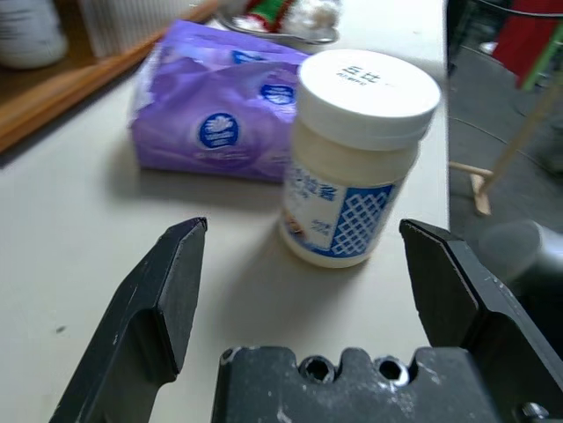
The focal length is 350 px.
please estimate depth for pixel column 178, row 292
Report lengths in cm. Answer: 7.9 centimeters
Range to pixel column 12, row 180? Report lengths in cm. Answer: 22.8 centimeters
quick check: pixel column 225, row 281 or pixel column 225, row 204 closer to cam? Answer: pixel column 225, row 281
I'm checking: pixel column 386, row 217 further than 30 centimeters from the camera? Answer: no
Say whether pixel column 189, row 48 is located less than 9 centimeters from the camera that shot this. Answer: no
